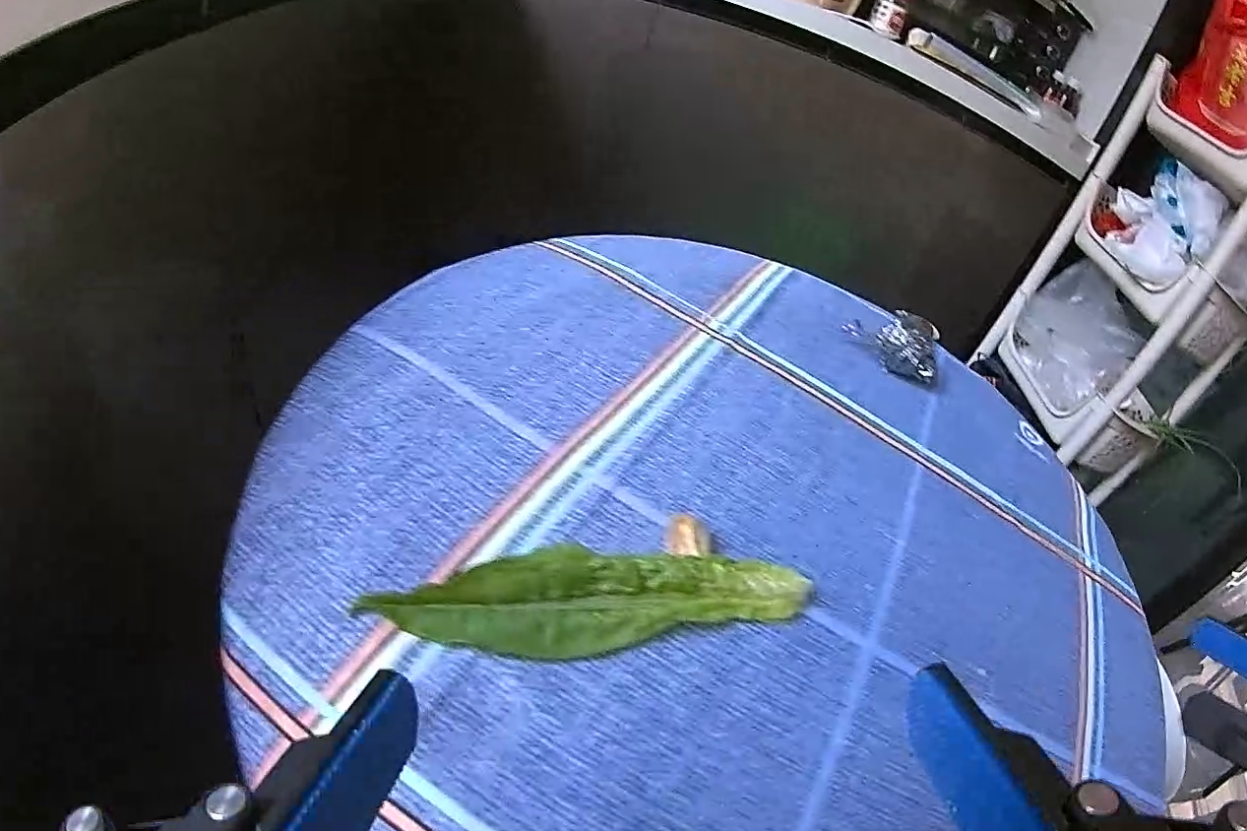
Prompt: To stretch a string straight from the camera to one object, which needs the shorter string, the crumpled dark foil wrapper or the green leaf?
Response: the green leaf

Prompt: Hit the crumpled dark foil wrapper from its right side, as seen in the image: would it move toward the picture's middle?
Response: yes

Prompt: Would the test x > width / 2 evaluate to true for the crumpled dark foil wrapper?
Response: yes

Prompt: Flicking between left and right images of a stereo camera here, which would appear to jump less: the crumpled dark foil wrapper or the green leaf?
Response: the crumpled dark foil wrapper

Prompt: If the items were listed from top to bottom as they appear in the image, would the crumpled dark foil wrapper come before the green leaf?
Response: yes

